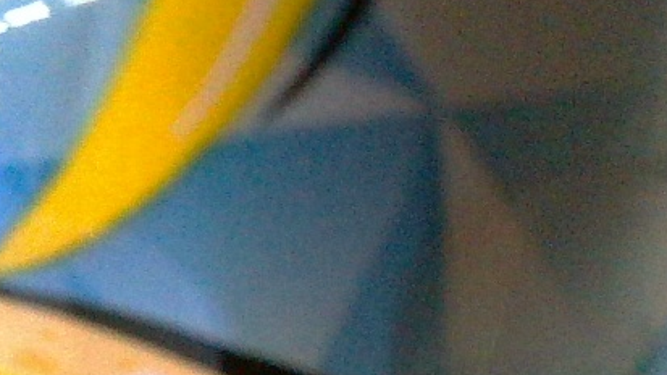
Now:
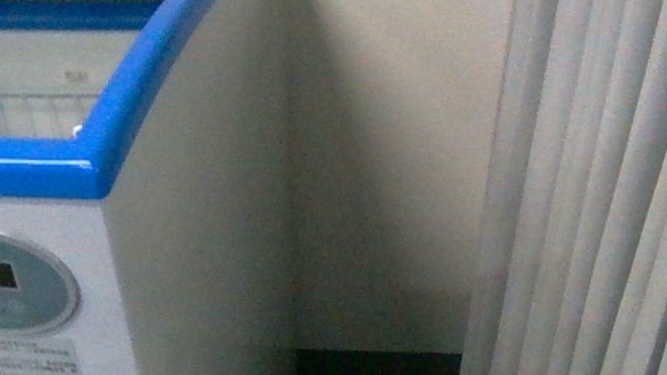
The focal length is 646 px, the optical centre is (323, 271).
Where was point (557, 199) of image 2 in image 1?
out of view
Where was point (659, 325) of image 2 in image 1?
out of view
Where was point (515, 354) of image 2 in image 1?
out of view
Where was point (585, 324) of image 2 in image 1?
out of view
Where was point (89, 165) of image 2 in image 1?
out of view
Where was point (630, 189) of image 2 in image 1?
out of view
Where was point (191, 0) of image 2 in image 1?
hidden
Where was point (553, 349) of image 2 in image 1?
out of view
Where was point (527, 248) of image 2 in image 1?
out of view
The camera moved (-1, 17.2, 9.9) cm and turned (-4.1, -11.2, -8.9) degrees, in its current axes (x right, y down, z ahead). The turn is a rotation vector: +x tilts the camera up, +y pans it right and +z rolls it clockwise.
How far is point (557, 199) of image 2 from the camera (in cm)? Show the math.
Same point in image 1: out of view, so can't triangulate
Depth: about 64.5 cm
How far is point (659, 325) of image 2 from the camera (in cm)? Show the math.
Same point in image 1: out of view, so can't triangulate
Depth: about 52.0 cm
